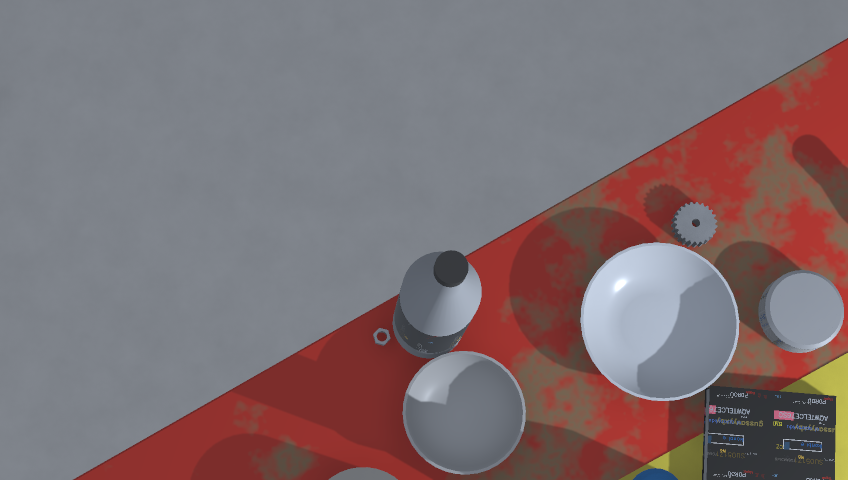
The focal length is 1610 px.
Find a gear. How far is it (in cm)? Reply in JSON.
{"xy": [700, 221], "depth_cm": 172.4}
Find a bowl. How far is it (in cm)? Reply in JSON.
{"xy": [659, 321], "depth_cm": 171.3}
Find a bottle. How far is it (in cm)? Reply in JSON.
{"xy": [436, 303], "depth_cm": 147.6}
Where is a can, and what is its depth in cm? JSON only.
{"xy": [801, 311], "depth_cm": 169.3}
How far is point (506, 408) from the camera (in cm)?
167.3
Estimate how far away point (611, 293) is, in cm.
170.9
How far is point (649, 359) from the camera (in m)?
1.70
